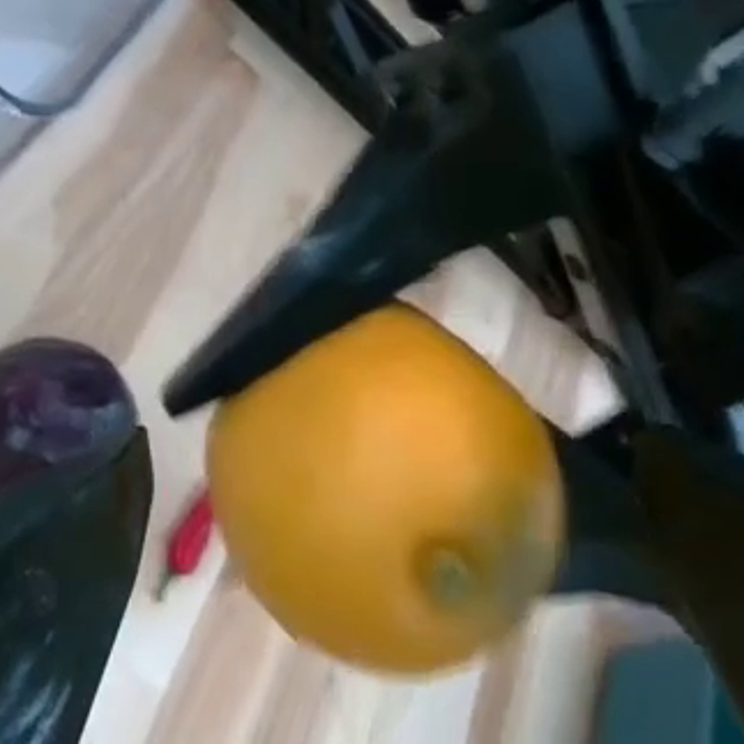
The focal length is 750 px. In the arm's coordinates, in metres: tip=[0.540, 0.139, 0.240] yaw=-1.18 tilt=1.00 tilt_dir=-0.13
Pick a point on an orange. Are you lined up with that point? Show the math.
Orange: pixel (383, 487)
Where the gripper would land if lowered straight down: (400, 460)
Gap right in the picture: about -0.005 m
Gap up in the picture: about -0.005 m
Picture right, in the arm's axes = (cos(yaw), sin(yaw)) = (cos(-1.18), sin(-1.18)) = (0.381, -0.925)
Picture up, in the arm's axes = (-sin(yaw), cos(yaw)) = (0.925, 0.381)
Move = gap right * picture right + gap up * picture up = -0.005 * (0.381, -0.925) + (-0.005) * (0.925, 0.381) = (-0.007, 0.003) m
New position = tip + move = (0.540, 0.139) + (-0.007, 0.003) = (0.533, 0.142) m
Length of the move = sqrt((-0.007)^2 + 0.003^2) = 0.008 m
Lined up (within 0.02 m)? 0.008 < 0.02, so yes
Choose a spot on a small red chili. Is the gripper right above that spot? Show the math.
Small red chili: pixel (187, 535)
Where the gripper would land if lowered straight down: (400, 460)
Gap right in the picture: about 0.083 m, after correcting for the viewing angle (in raw pixels, the point is left of the landing spot)
Gap up in the picture: about 0.033 m, after correcting for the viewing angle (in raw pixels, the point is below the landing spot)
Picture right, in the arm's axes = (cos(yaw), sin(yaw)) = (cos(-1.18), sin(-1.18)) = (0.381, -0.925)
Picture up, in the arm's axes = (-sin(yaw), cos(yaw)) = (0.925, 0.381)
Move = gap right * picture right + gap up * picture up = 0.083 * (0.381, -0.925) + 0.033 * (0.925, 0.381) = (0.062, -0.064) m
New position = tip + move = (0.540, 0.139) + (0.062, -0.064) = (0.602, 0.075) m
Length of the move = sqrt(0.062^2 + (-0.064)^2) = 0.089 m
Lined up (within 0.02 m)? 0.089 >= 0.02, so no
